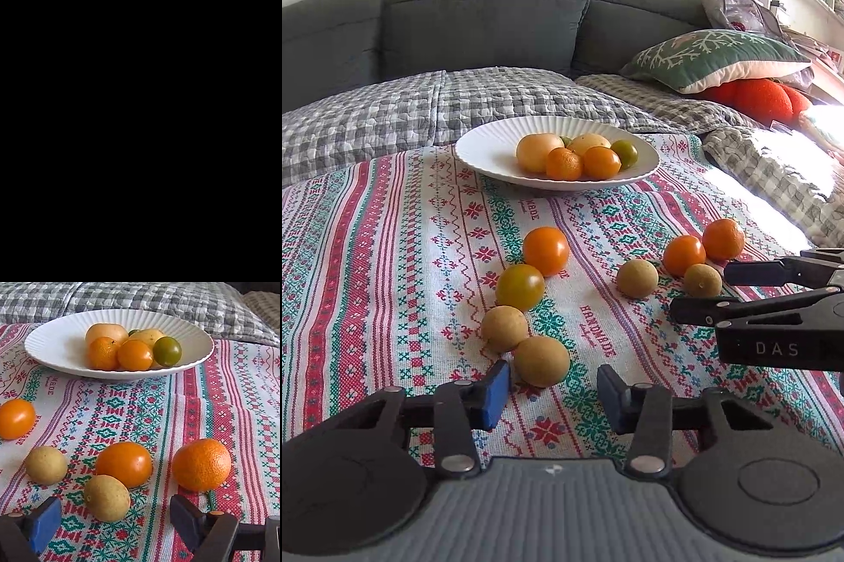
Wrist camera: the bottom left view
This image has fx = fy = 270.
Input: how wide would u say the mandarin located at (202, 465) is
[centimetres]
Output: 4.0 cm.
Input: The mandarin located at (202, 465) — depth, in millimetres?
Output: 158 mm.
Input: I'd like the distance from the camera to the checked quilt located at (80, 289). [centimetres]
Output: 44.0 cm.
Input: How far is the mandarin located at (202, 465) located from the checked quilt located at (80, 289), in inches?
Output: 16.5 in.
